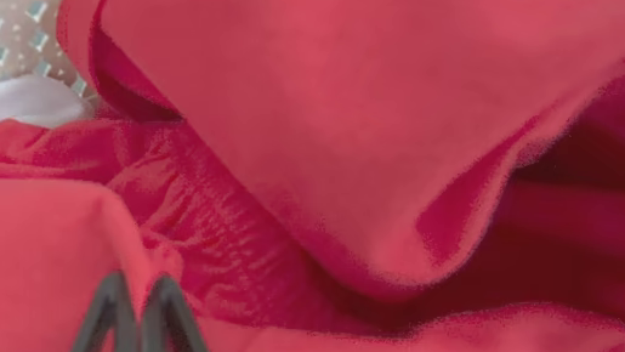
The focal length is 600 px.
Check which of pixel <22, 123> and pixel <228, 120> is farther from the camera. Pixel <22, 123>.
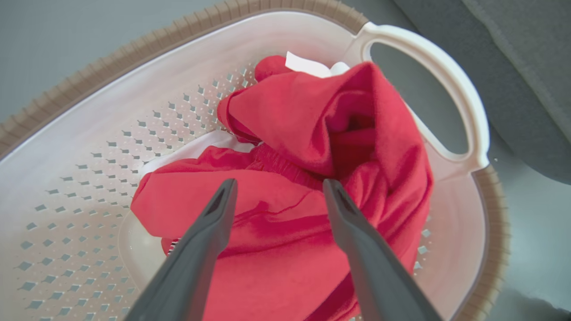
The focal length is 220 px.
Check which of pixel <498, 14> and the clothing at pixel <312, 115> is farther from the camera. Pixel <498, 14>.
